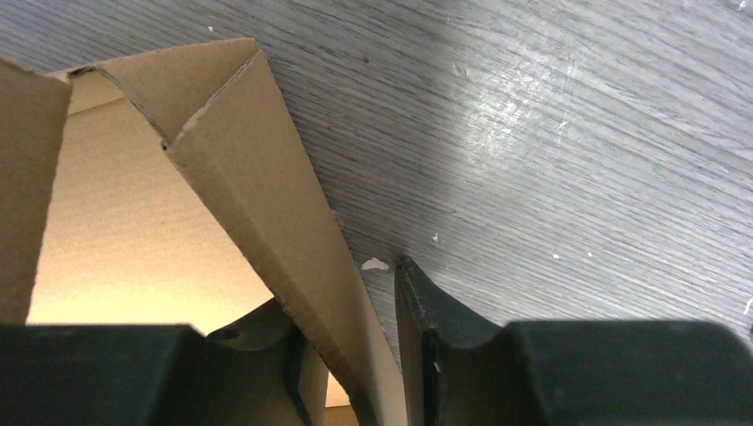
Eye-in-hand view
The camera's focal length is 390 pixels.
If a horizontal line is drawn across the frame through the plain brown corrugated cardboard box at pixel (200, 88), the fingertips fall below it.
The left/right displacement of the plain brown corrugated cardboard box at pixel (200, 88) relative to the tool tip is 1.2 inches left.
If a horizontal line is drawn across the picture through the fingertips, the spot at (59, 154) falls above it.
